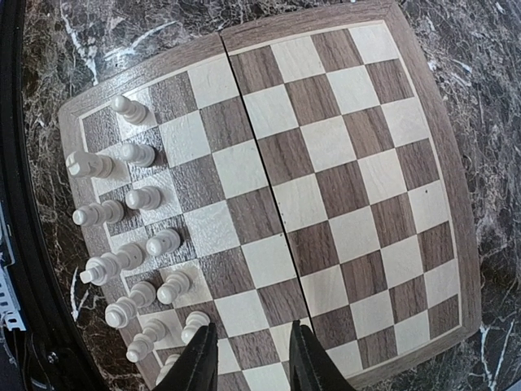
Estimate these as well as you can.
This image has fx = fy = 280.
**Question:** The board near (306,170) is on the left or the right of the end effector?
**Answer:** right

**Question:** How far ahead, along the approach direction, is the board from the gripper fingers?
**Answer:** around 100 mm

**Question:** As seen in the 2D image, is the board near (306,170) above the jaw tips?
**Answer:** yes

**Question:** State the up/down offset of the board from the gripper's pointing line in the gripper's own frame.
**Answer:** up: 28 mm

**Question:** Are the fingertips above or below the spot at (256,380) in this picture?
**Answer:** above

